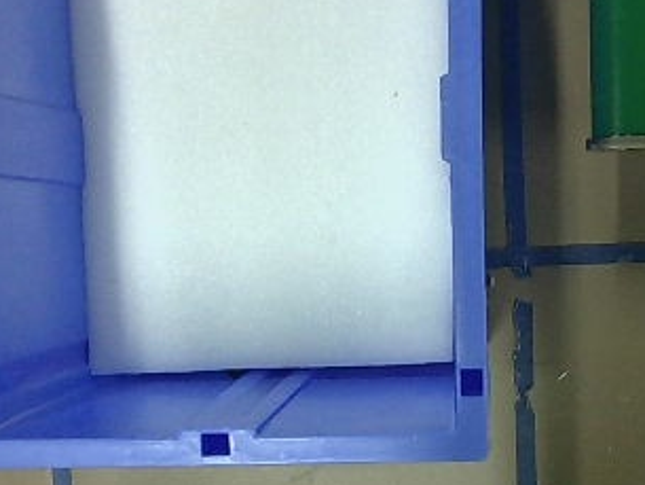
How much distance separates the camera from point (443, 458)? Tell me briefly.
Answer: Point (443, 458) sits 35.9 centimeters from the camera.
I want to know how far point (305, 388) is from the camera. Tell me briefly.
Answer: The camera is separated from point (305, 388) by 44.0 centimeters.
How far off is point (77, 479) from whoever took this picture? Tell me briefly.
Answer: The distance from the camera to point (77, 479) is 51.9 centimeters.
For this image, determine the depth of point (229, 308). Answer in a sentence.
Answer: As far as I can tell, point (229, 308) is 46.9 centimeters from the camera.
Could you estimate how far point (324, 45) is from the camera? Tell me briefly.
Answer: The range from the camera to point (324, 45) is 45.9 centimeters.
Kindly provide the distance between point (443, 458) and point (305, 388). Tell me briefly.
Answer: Point (443, 458) and point (305, 388) are 9.7 centimeters apart.
